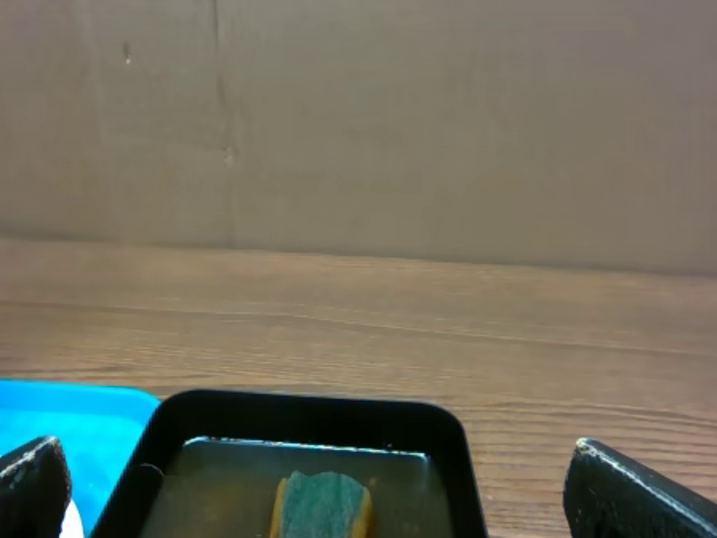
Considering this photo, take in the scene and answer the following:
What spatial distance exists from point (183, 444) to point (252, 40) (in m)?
0.402

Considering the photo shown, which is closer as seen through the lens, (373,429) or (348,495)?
(348,495)

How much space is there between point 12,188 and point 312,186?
38.4 centimetres

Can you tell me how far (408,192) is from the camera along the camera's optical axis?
593 mm

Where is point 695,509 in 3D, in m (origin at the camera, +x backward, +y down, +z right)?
(-0.069, 0.031, 0.043)

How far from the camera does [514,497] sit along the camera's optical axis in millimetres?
317

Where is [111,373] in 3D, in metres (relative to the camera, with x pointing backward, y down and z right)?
(-0.400, 0.084, -0.199)

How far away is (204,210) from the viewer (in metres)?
0.616

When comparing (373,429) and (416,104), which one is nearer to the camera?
(373,429)

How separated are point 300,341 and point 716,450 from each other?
31.1 cm

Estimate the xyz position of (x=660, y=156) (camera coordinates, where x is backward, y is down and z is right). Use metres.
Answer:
(-0.561, -0.116, 0.309)

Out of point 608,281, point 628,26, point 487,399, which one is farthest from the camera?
point 608,281

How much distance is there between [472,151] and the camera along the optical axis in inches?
22.39

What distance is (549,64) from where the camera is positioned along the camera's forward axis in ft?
1.727

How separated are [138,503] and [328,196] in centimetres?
40.1

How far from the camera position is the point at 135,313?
488mm

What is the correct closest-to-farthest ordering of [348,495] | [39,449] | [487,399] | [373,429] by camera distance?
1. [39,449]
2. [348,495]
3. [373,429]
4. [487,399]

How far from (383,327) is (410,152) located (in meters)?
0.202

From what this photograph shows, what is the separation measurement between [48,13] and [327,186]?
0.348 m

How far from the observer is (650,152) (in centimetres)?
56.0

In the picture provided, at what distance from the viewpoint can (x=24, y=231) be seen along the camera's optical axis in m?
0.646

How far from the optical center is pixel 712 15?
50.0 cm

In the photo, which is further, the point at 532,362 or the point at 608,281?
the point at 608,281
